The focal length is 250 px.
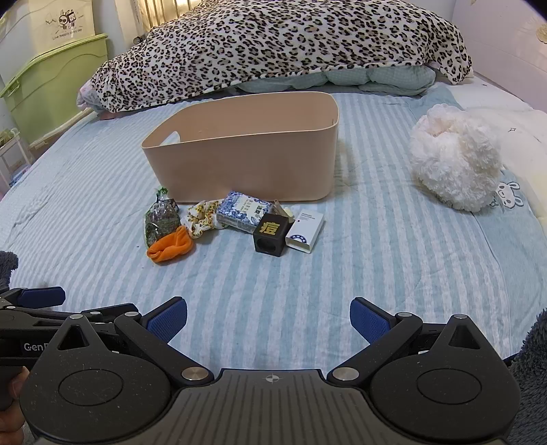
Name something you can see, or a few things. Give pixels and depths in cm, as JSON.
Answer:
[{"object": "leopard-print blanket", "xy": [284, 45], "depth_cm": 61.1}, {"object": "orange sock", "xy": [170, 248], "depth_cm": 31.2}, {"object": "white box", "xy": [305, 231], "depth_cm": 31.3}, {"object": "fluffy white plush", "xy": [455, 161], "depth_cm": 29.6}, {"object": "blue-white box", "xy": [243, 212], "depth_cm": 33.1}, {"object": "floral cloth", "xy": [201, 213], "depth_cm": 34.5}]

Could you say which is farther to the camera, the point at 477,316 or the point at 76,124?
the point at 76,124

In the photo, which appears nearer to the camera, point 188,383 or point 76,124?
point 188,383

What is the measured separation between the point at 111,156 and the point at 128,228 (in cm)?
35.4

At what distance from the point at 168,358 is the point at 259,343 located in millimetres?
196

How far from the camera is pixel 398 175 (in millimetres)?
389

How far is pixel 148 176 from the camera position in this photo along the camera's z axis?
471mm

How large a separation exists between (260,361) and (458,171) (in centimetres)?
36.6

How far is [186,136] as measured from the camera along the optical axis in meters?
0.461

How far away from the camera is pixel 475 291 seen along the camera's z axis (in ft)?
0.781

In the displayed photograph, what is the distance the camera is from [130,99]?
78.0 cm

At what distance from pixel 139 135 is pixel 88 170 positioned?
19.1 cm

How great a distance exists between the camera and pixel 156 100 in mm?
788

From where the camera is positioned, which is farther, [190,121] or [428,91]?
[428,91]

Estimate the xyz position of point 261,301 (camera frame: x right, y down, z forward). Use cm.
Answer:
(-1.6, 6.8, 27.6)

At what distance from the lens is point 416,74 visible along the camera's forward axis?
619 millimetres

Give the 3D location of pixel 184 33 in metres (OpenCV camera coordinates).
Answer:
(-0.326, -0.737, 0.644)

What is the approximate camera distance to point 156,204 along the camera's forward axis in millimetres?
344
